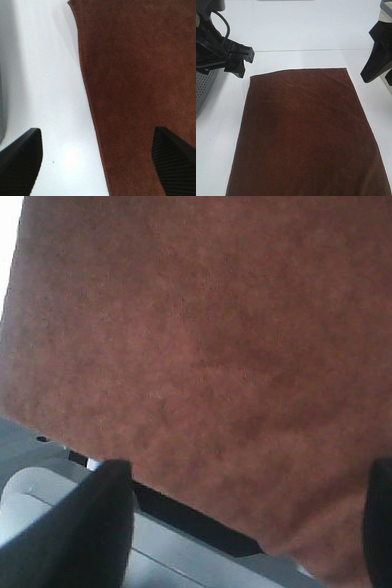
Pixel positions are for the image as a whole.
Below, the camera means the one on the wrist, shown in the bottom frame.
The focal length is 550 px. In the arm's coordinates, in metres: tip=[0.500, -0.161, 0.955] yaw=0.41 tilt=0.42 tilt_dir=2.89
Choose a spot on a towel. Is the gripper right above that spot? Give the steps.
Towel: at (270, 300)
Where the gripper would land: (351, 384)
Gap right in the picture ~ -0.043 m
Gap up in the picture ~ 0.042 m
Picture right, in the arm's axes = (cos(yaw), sin(yaw)) = (cos(0.41), sin(0.41)) = (0.917, 0.399)
Picture up, in the arm's axes = (-sin(yaw), cos(yaw)) = (-0.399, 0.917)
Move = gap right * picture right + gap up * picture up = -0.043 * (0.917, 0.399) + 0.042 * (-0.399, 0.917) = (-0.056, 0.021) m
Goal = tip + move = (0.500, -0.161) + (-0.056, 0.021) = (0.444, -0.140) m
Length of the move = sqrt((-0.056)**2 + 0.021**2) = 0.060 m
Lined up (within 0.02 m)? 0.060 >= 0.02, so no
